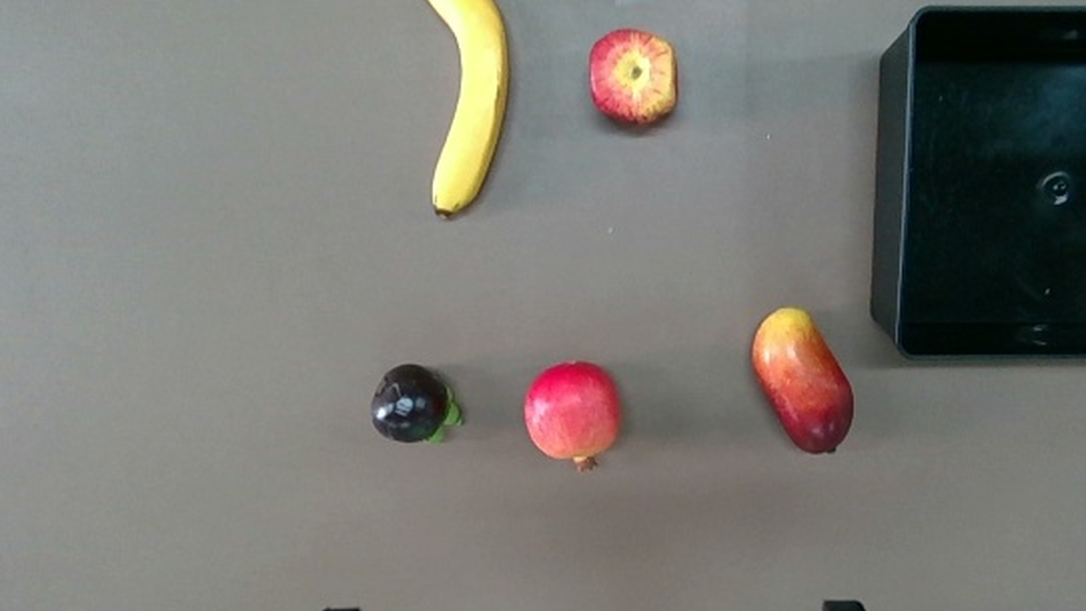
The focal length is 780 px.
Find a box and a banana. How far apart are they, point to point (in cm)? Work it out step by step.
Box: pixel (1078, 159), depth ~ 62.6 cm
Banana: pixel (469, 11), depth ~ 57.7 cm
Offset in the image plane ~ 49.3 cm
Depth offset = 62.6 - 57.7 = 4.9 cm
Total distance = sqrt(offset in the image plane**2 + depth offset**2) = sqrt(49.3**2 + 4.9**2) = 49.5 cm
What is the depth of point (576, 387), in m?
0.597
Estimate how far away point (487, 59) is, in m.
0.581
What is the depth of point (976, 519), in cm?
67.9
